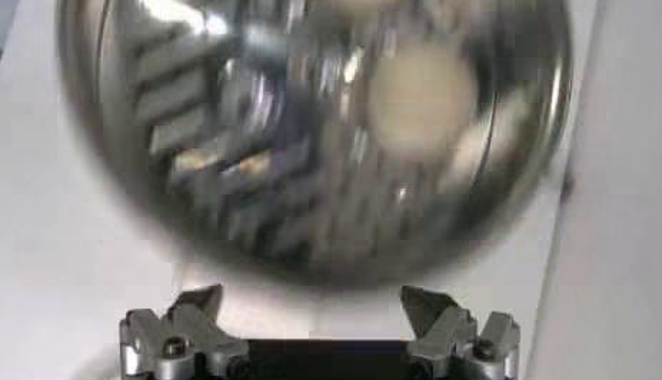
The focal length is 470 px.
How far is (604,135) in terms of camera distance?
525mm

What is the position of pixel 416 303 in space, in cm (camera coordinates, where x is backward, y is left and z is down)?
(-20.7, -3.7, 4.9)

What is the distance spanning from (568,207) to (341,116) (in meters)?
0.34

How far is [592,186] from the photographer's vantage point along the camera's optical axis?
519 mm

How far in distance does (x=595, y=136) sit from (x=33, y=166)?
1.904ft

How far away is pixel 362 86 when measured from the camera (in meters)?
0.34

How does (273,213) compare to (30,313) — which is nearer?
(273,213)

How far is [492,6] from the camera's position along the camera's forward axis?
1.074ft

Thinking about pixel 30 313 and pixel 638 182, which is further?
pixel 638 182

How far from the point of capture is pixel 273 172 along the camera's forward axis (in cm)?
32.0

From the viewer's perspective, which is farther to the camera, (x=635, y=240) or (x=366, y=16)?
(x=635, y=240)

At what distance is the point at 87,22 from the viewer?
9.98 inches

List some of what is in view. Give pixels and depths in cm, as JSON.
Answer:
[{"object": "steamer", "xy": [259, 206], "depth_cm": 31.7}]

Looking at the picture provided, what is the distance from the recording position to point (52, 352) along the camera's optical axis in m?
0.41

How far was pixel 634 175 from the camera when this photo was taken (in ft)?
1.56

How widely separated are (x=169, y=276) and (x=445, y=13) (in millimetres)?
331

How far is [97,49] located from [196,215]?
12.0 centimetres

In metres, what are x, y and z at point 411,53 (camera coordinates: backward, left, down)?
(-0.312, -0.052, -0.090)
